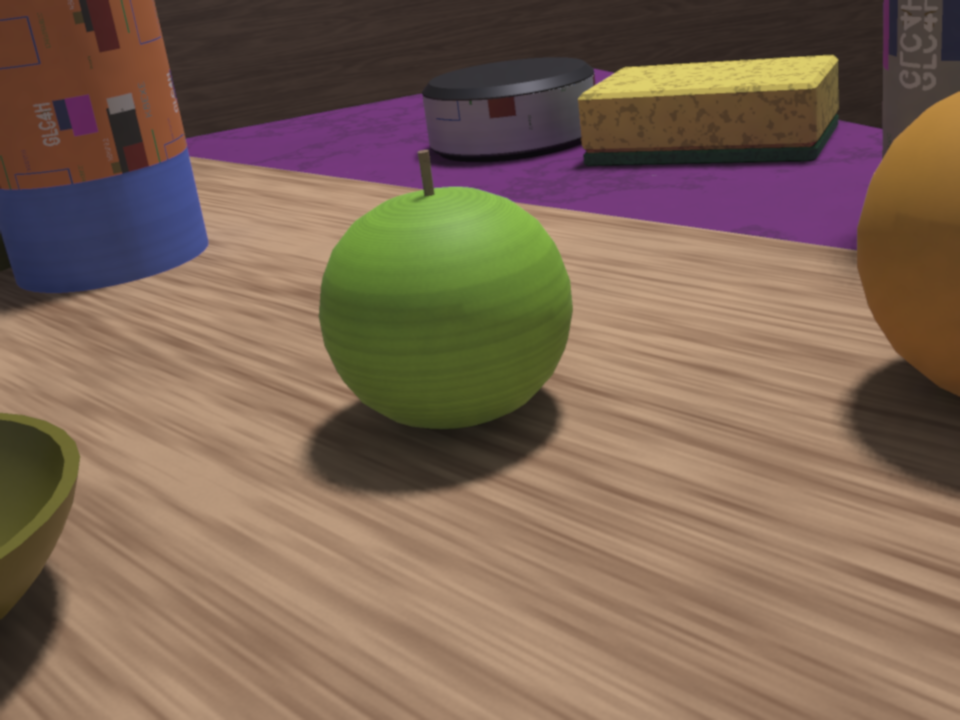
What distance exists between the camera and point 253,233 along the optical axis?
0.47m

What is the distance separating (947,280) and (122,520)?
0.18 m

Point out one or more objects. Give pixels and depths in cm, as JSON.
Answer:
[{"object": "can", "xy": [507, 109], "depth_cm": 51.8}]

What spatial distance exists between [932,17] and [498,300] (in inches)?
6.82

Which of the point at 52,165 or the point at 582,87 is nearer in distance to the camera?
the point at 52,165

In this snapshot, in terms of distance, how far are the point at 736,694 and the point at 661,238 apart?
9.34 inches

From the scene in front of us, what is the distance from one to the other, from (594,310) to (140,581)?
6.30 inches

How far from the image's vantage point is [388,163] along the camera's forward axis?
560 mm

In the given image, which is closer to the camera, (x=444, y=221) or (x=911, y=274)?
(x=911, y=274)

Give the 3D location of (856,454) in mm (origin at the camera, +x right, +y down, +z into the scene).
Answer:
(79, 20, 237)

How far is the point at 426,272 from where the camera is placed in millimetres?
242

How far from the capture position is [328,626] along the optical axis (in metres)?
0.20

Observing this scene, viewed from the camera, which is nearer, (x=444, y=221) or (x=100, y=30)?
(x=444, y=221)

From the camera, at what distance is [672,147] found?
48.2 centimetres

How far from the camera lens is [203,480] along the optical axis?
0.869 feet

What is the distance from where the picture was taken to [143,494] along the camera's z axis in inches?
10.32

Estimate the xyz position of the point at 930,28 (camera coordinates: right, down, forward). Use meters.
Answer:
(0.130, -0.096, 0.327)

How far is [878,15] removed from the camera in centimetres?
368.7
